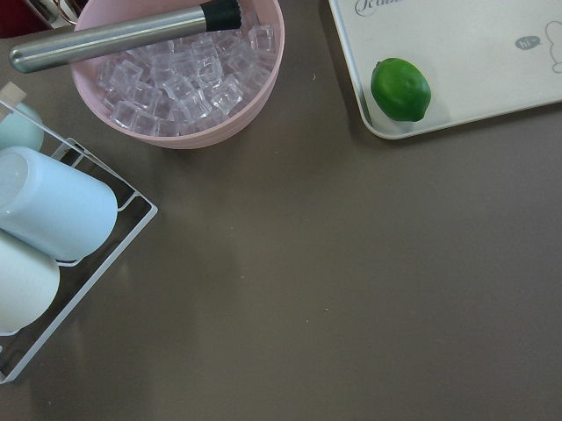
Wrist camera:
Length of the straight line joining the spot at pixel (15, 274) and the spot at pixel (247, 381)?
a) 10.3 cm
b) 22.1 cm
b) 22.1 cm
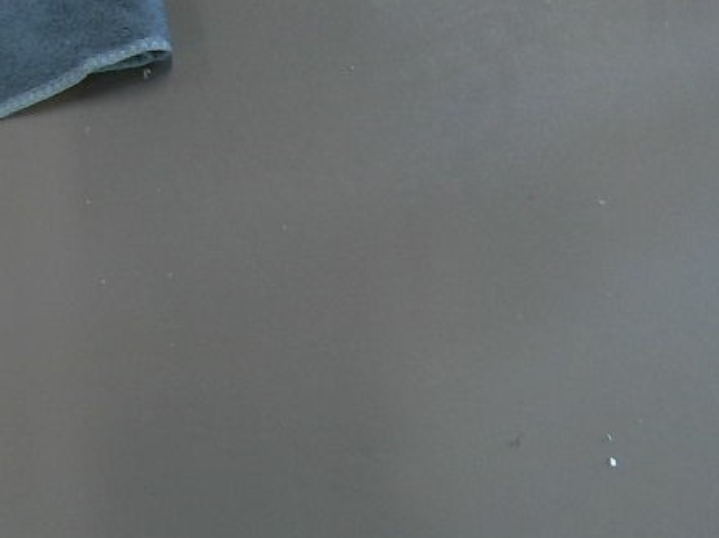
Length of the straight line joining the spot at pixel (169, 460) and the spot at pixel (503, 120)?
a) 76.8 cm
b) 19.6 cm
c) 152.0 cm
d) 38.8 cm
b) 19.6 cm
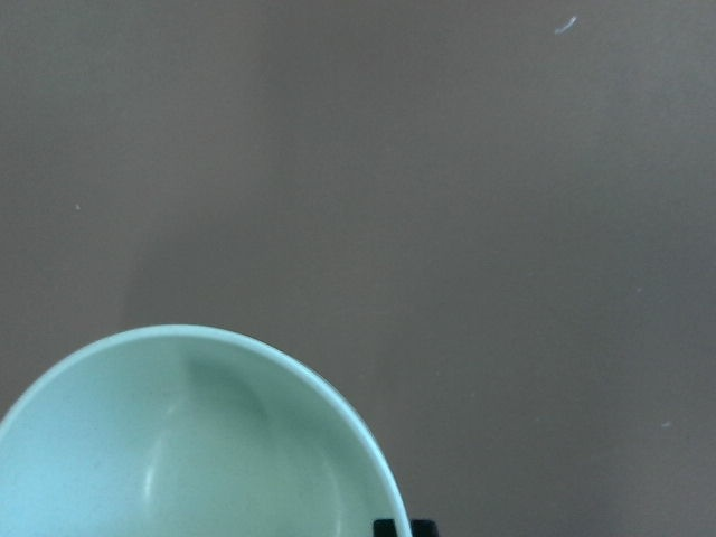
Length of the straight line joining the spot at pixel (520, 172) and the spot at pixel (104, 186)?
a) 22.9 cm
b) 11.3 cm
a) 22.9 cm
